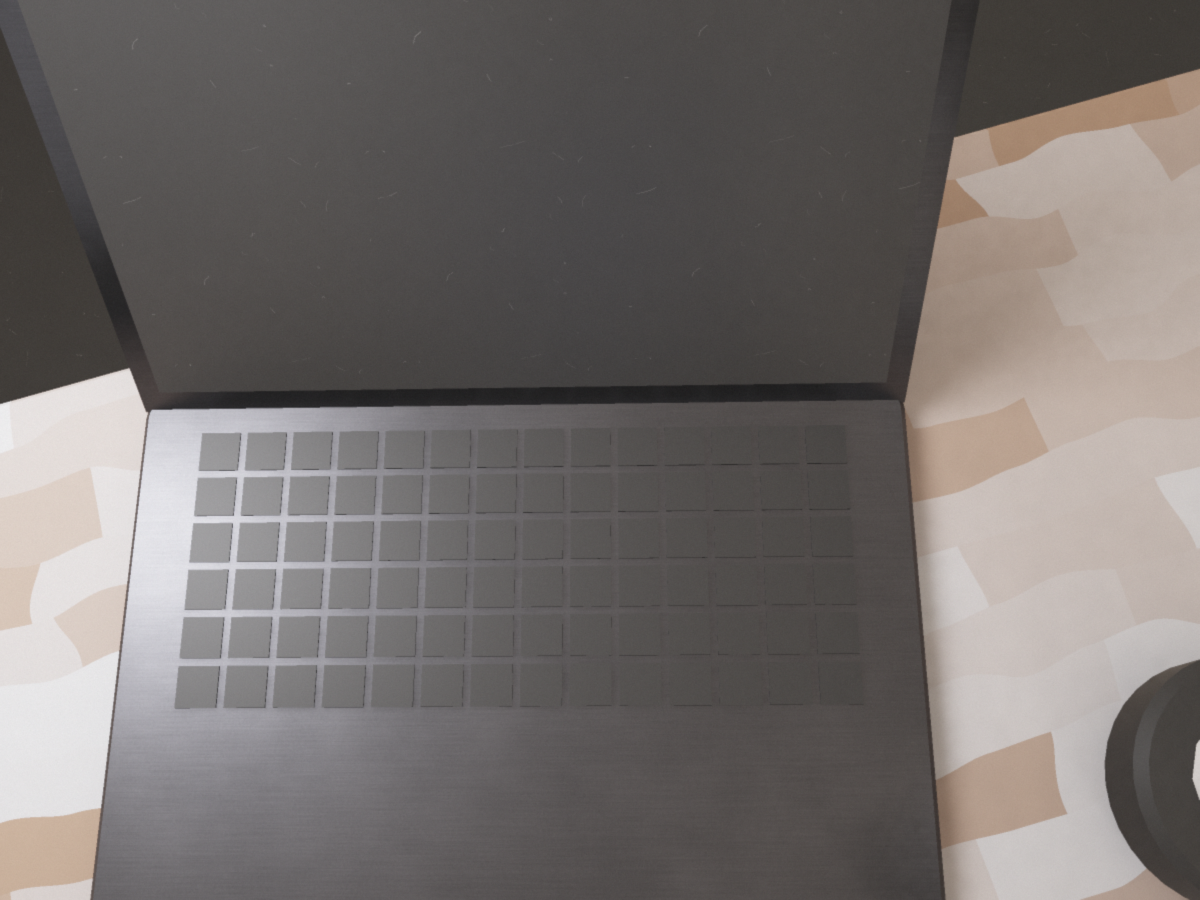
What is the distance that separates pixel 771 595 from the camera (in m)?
0.461

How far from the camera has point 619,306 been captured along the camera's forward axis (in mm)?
454

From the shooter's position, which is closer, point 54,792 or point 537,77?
point 537,77

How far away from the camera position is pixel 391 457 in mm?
483

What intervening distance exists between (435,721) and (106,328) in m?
1.149

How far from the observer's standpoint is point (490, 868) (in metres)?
0.436

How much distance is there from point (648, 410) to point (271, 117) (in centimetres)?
18.3

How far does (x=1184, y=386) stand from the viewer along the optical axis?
494 mm

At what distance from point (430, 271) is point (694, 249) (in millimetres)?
99

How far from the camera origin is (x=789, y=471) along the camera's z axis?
47.6 cm

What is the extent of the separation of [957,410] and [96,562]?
361 millimetres

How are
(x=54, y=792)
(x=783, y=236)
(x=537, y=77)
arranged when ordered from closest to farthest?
(x=537, y=77), (x=783, y=236), (x=54, y=792)

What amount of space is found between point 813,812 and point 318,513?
8.80 inches

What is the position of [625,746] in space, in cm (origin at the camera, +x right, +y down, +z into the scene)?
(1.0, 11.2, 44.7)

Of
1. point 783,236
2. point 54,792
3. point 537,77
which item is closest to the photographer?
point 537,77

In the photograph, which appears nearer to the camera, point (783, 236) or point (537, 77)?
point (537, 77)

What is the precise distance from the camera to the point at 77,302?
1.449m

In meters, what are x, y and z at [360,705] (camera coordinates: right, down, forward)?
(-0.092, 0.098, 0.454)

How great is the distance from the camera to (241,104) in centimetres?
40.1

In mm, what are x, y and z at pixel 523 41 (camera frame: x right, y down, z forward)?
(-25, -132, 384)

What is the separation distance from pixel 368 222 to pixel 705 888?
27.1 cm

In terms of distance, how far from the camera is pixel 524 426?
486mm
